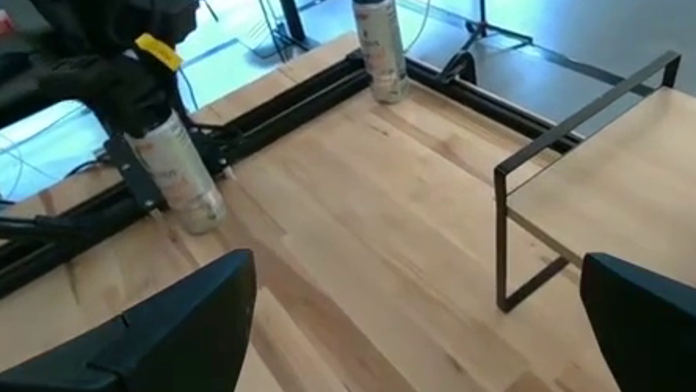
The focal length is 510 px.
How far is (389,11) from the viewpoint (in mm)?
659

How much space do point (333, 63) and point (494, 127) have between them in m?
0.337

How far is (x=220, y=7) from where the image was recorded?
11.399 ft

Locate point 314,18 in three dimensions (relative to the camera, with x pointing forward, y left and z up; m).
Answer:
(3.066, 0.198, 1.077)

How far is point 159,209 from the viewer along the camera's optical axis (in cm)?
68.4

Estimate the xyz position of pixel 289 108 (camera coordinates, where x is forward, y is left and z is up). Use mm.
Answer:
(780, 88, 133)

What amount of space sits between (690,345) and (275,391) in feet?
1.435

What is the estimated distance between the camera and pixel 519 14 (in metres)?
2.612

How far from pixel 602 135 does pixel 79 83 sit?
1.418 feet

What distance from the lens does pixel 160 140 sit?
0.540 meters

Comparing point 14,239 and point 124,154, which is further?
point 124,154

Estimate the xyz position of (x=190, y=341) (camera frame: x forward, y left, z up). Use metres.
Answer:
(0.078, 0.023, -0.022)

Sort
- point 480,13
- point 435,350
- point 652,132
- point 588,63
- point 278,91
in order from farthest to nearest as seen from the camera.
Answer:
point 480,13 > point 588,63 > point 278,91 > point 435,350 > point 652,132

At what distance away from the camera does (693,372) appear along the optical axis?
0.237 feet

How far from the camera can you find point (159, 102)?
521 mm

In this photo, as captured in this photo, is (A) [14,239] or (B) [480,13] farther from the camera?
(B) [480,13]

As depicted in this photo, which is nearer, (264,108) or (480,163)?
(480,163)

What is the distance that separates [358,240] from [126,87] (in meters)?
0.279

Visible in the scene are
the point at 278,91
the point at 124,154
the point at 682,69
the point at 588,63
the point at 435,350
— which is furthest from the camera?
the point at 588,63

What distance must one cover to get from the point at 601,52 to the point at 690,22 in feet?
1.540

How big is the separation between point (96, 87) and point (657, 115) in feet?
1.540

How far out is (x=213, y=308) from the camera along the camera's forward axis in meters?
0.085

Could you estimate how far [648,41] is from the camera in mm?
2178
